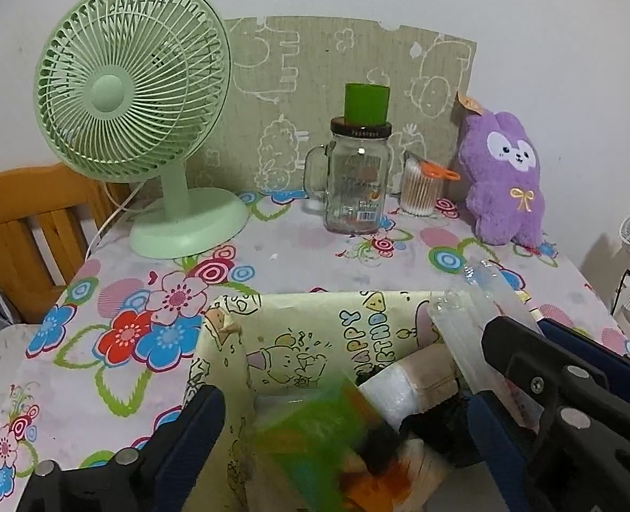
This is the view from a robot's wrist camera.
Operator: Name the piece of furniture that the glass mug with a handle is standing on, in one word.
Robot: Table
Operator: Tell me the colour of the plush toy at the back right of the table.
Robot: Purple
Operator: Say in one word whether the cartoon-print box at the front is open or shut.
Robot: Open
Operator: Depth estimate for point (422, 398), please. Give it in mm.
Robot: 158 millimetres.
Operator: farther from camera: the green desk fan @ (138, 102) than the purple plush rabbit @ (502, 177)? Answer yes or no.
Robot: No.
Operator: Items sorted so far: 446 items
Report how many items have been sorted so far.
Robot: So far, 446 items have been sorted.
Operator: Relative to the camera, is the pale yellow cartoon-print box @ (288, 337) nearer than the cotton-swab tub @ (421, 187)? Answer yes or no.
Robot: Yes.
